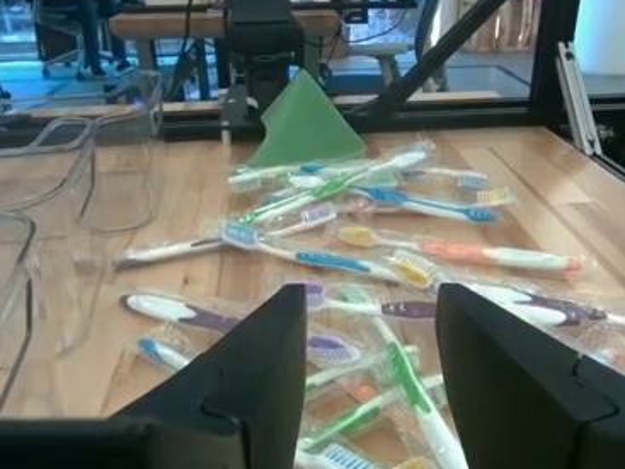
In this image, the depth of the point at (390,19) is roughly 234.3 cm.
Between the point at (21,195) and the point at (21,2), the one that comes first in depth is the point at (21,195).
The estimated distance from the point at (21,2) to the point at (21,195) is 376.7 cm.
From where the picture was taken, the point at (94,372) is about 33.0 cm away.
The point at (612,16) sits 364.0 cm from the camera.
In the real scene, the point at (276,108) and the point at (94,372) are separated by 37.4 cm, point to point.
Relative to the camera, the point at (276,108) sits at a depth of 61.7 cm.
